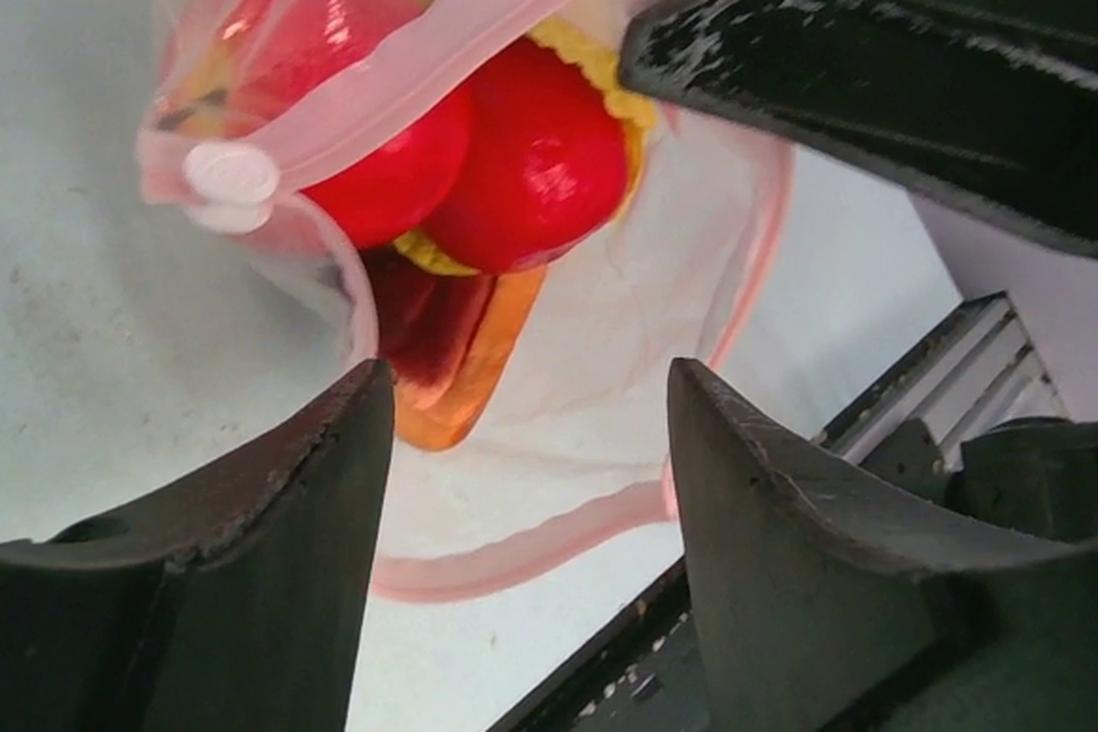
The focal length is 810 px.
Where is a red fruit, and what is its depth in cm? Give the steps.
Position in the image: (540, 187)
Opposite edges: (471, 145), (624, 192)
Size in pixels = √((624 − 471)² + (192 − 145)²) = 160 px
Real size ≈ 4.6 cm
Depth = focal length × real size / size in pixels = 810 × 4.6 / 160 = 23.3 cm
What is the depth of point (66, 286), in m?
0.27
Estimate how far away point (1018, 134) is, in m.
0.12
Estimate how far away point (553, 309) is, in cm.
39.0
